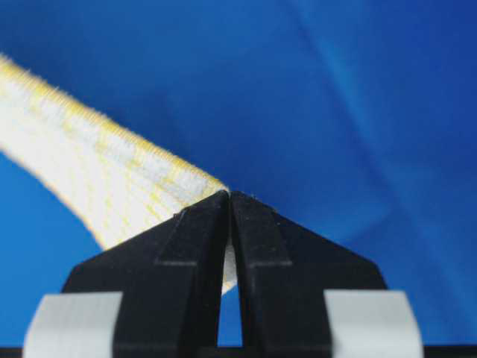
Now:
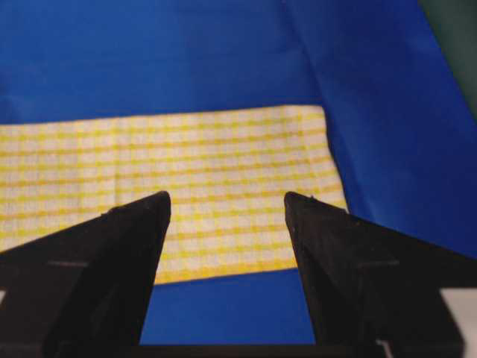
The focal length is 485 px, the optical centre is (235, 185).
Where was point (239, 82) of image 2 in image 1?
out of view
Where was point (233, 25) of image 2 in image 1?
out of view
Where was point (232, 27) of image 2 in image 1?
out of view
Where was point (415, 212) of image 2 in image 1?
[357, 42]
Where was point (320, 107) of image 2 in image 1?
out of view
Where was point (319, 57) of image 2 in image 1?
out of view
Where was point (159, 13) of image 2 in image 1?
out of view
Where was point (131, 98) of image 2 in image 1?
out of view
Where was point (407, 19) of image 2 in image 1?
out of view
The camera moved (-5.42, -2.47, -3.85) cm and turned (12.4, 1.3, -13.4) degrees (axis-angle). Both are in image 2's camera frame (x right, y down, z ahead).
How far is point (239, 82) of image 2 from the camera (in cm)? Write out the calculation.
In image 1: out of view, so can't triangulate
Depth ≈ 43.1 cm
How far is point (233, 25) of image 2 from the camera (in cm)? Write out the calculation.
In image 1: out of view, so can't triangulate
Depth ≈ 46.4 cm
